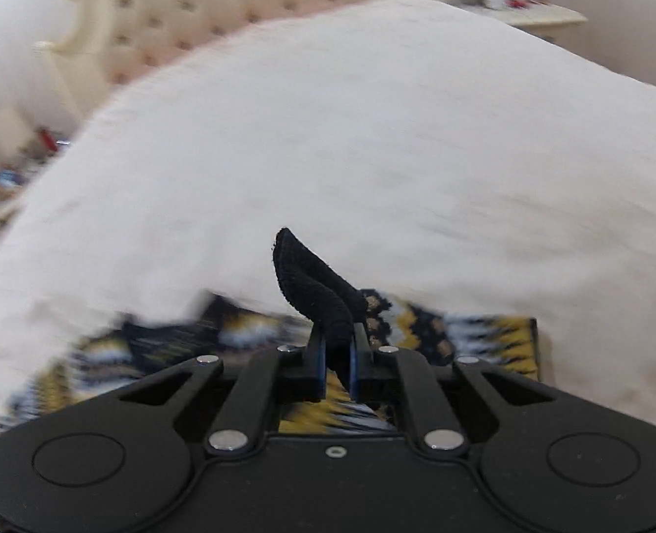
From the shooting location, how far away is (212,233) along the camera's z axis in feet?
1.746

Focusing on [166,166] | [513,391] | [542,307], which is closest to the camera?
[513,391]

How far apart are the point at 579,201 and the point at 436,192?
0.189m

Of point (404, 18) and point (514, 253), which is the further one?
point (404, 18)

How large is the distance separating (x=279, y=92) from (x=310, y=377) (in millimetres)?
892

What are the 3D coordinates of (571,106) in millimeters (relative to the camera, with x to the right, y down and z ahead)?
(416, -272, 481)

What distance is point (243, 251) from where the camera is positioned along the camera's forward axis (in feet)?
1.594

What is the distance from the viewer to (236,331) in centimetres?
39.0

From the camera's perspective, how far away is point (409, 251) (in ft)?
1.339

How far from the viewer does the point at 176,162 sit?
0.747 meters

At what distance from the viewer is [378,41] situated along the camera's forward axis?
0.899 m

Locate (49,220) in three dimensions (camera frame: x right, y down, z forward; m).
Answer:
(-0.752, -0.118, 0.771)

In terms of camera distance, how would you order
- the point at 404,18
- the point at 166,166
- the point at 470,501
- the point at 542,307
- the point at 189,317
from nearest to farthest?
1. the point at 470,501
2. the point at 542,307
3. the point at 189,317
4. the point at 166,166
5. the point at 404,18

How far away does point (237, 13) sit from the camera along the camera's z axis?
1187mm

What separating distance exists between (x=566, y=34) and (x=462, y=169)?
121.6 cm

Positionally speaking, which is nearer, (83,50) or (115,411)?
(115,411)

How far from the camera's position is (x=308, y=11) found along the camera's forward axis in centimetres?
122.6

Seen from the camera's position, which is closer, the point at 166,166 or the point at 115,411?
the point at 115,411

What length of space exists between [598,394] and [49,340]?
0.738 m

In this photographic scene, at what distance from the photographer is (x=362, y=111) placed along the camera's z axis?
2.168 feet

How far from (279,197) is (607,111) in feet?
1.865

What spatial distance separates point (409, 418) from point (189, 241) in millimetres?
526

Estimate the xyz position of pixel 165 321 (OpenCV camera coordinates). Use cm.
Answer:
(-21.1, 7.2, 44.0)
